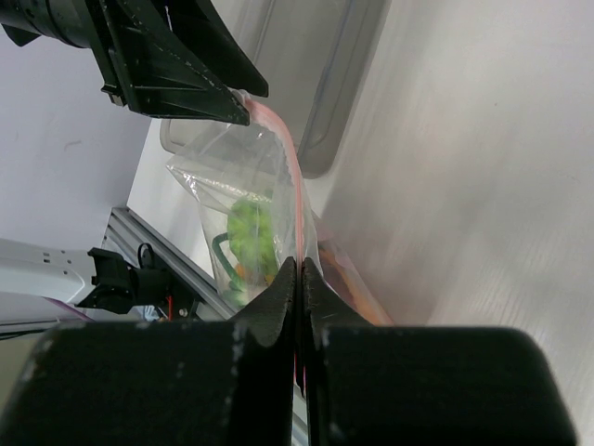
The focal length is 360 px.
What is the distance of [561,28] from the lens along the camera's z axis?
12.27 inches

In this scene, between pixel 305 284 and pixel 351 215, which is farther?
pixel 351 215

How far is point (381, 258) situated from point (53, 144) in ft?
2.29

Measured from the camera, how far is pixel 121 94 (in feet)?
0.87

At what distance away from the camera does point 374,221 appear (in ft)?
1.32

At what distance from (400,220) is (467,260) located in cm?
7.8

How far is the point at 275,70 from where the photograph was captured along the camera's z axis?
53.6 centimetres

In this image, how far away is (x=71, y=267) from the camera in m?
0.50

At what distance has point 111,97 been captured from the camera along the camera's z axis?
27.2 centimetres

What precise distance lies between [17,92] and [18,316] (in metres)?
0.45

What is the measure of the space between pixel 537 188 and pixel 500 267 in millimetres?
74

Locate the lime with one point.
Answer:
(251, 233)

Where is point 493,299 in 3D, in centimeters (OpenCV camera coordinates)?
(16.8, 6.5, 31.6)

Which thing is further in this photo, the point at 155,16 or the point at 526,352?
the point at 155,16

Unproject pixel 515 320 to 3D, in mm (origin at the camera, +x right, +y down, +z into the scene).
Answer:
(181, 80, 303)

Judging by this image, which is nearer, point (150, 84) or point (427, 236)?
point (150, 84)

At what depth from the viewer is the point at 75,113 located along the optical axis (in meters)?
0.72

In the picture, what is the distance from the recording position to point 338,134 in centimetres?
44.7
